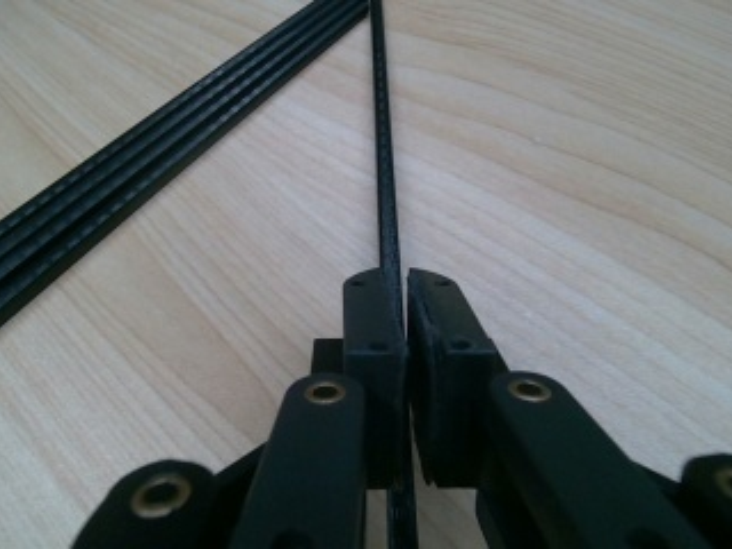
### Estimate the camera's range to the point at [104, 348]. Report lengths in cm. A rough figure will do.
12 centimetres.

### Given 6 centimetres, is the rod seen at [380, 138] nearer the camera than that? Reply YES or NO.
NO.

### checking depth order, the point at [705, 133] or the point at [264, 385] nearer the camera?
The point at [264, 385].

### Answer this for the image: the point at [646, 419] closer to the camera than the point at [351, 250]? Reply YES or NO.
YES.

### Work out how far the point at [273, 332] is from the camera's viewpoint. Report lengths in cm. A rough figure will do.
12 centimetres.

